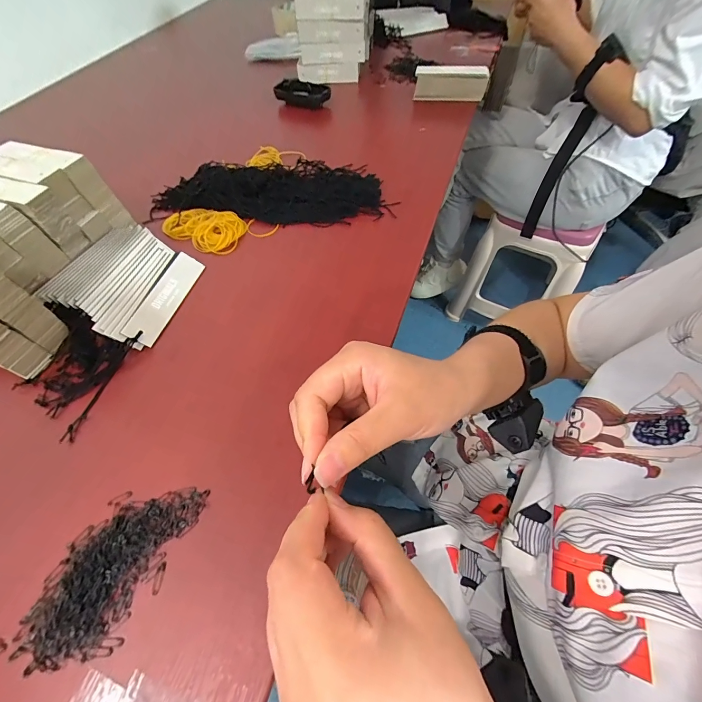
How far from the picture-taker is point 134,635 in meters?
0.23

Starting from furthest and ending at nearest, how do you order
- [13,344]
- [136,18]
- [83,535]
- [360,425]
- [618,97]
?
[136,18] → [618,97] → [13,344] → [83,535] → [360,425]

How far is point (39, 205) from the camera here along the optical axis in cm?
34.5

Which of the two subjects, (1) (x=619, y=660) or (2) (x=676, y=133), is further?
(2) (x=676, y=133)

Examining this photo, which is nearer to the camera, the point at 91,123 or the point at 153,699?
the point at 153,699

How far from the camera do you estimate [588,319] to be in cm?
28.6

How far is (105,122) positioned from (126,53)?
0.832 ft

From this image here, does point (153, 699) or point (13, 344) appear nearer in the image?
point (153, 699)

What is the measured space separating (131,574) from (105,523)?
0.05 meters

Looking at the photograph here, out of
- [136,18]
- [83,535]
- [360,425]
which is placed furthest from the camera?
[136,18]

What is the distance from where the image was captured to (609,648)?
0.601ft

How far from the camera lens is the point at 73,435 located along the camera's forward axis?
30.8 centimetres

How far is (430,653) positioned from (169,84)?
1.37 m

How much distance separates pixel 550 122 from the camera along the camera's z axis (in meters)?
0.89

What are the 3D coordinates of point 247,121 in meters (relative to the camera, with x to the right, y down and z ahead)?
(-0.312, -0.693, 0.989)

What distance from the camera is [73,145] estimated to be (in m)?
1.12

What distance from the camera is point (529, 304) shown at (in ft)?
1.14

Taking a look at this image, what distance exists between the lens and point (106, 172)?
118.9cm

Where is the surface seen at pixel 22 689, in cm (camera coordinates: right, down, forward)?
(-21.7, 22.4, 21.6)

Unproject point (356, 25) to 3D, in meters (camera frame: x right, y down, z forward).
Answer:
(0.011, -0.623, 0.627)

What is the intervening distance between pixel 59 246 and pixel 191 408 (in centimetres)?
24.2

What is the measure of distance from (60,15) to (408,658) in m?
2.26

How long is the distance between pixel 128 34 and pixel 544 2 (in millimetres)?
1646
